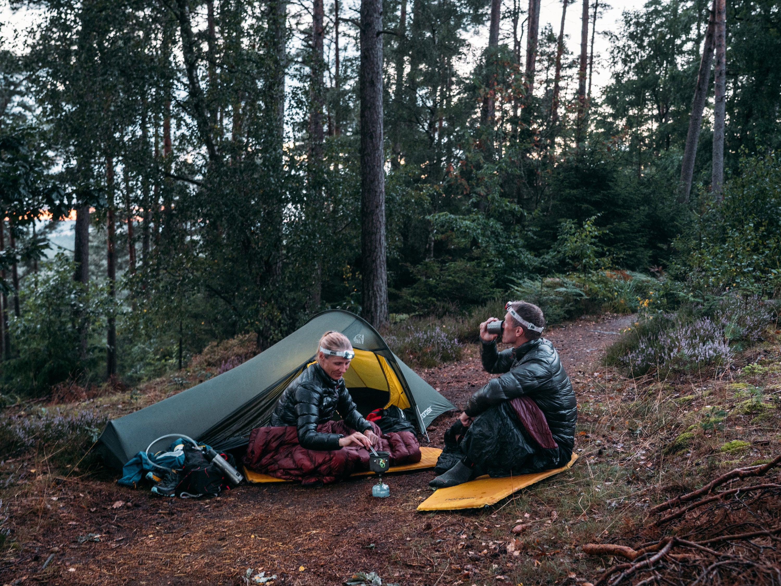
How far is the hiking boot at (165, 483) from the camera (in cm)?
422.7
